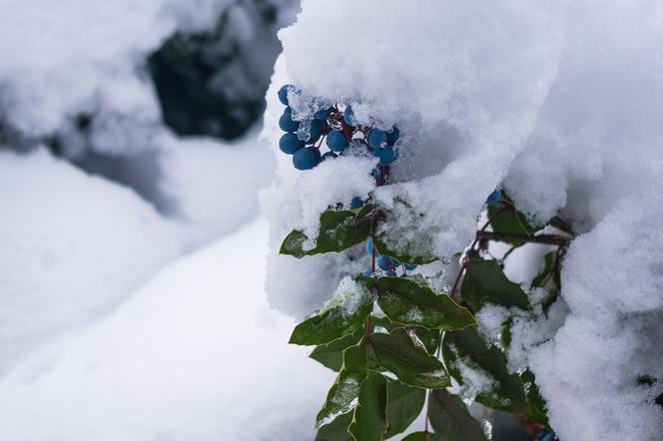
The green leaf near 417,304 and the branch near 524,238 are 14 cm apart.
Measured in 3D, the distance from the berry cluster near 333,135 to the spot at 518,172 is 10 cm.
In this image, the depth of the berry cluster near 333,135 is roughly 45 cm.
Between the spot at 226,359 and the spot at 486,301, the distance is 21 cm.
